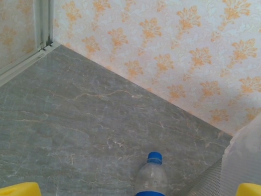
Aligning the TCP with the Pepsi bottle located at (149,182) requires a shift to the right.
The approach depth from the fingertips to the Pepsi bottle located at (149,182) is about 20.6 cm.
